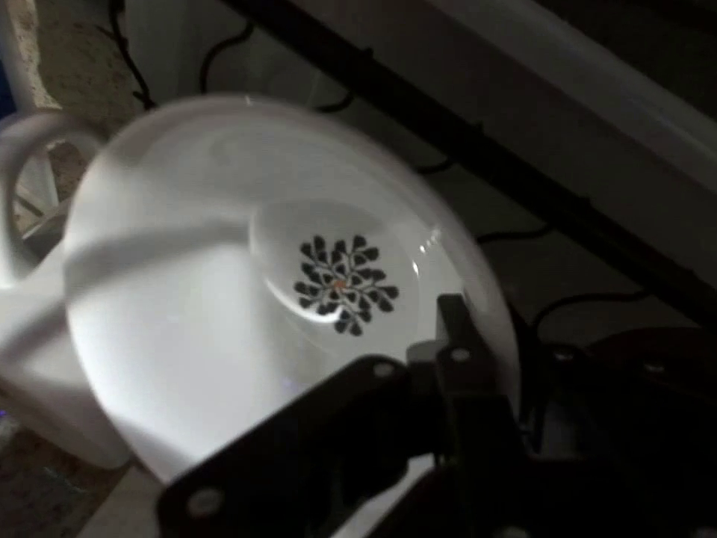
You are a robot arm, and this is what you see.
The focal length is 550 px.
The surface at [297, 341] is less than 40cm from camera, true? Yes
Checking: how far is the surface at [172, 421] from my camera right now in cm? 20.7
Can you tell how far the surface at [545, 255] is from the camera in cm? 18.0
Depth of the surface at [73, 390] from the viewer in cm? 18.6
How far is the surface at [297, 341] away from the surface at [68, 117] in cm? 11.8
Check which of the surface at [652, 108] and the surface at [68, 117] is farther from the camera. surface at [68, 117]
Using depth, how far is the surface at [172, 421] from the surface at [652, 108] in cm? 18.8
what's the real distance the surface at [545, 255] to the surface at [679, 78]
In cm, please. 6.7
